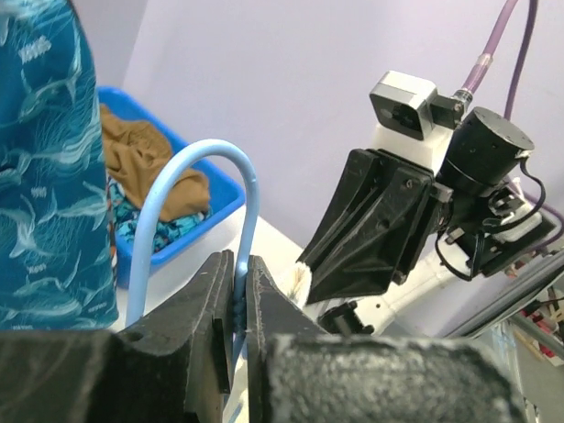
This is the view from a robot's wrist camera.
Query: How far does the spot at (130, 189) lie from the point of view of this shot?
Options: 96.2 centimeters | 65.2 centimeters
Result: 65.2 centimeters
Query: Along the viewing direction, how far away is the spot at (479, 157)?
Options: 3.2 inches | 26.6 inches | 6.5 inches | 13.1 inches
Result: 13.1 inches
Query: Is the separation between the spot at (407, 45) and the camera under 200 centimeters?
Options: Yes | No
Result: Yes
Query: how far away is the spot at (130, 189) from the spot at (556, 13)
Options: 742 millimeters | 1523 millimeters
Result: 742 millimeters
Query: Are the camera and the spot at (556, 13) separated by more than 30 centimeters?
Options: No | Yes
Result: Yes
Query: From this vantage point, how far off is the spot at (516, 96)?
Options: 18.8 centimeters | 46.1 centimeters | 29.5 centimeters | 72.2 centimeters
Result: 72.2 centimeters
